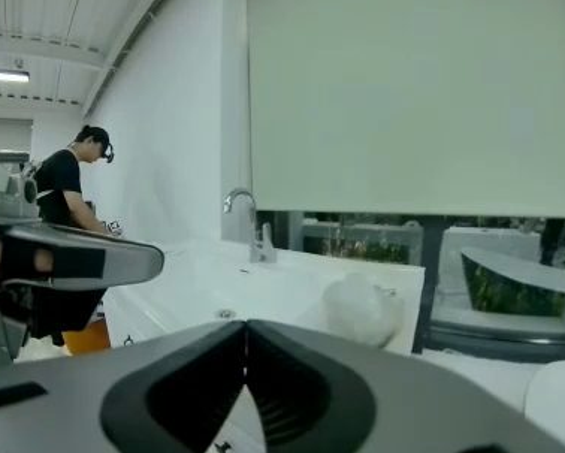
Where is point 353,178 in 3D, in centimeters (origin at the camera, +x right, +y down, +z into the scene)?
(25.3, -16.5, 78.7)

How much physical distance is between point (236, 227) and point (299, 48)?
33.91 inches

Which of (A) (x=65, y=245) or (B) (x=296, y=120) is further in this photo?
(B) (x=296, y=120)

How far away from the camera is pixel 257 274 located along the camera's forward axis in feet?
2.32

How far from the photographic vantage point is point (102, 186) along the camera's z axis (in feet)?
7.31

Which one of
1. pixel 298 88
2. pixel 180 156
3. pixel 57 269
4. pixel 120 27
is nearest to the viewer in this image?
pixel 57 269

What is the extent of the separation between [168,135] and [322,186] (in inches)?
38.30

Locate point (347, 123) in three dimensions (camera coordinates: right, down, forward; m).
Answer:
(0.243, -0.368, 0.772)

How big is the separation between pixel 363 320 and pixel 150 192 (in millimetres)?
1502

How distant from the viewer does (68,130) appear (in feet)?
8.84

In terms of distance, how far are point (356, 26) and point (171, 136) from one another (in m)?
1.10

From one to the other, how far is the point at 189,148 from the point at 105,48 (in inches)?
92.00

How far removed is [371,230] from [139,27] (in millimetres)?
2697

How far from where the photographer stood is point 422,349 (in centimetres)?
77.0

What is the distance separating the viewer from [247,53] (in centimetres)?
99.6

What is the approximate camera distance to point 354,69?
2.364 feet

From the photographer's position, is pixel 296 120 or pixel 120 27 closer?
pixel 296 120

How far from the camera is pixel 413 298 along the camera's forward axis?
0.45 metres

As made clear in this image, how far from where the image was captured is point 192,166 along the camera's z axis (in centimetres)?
105.6

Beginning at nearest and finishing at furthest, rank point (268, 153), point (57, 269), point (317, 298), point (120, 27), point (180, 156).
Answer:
point (57, 269)
point (317, 298)
point (268, 153)
point (180, 156)
point (120, 27)

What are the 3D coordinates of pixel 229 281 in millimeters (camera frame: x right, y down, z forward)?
(-175, 188, 742)

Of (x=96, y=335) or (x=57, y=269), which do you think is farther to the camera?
(x=96, y=335)

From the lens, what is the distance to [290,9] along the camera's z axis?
0.81m
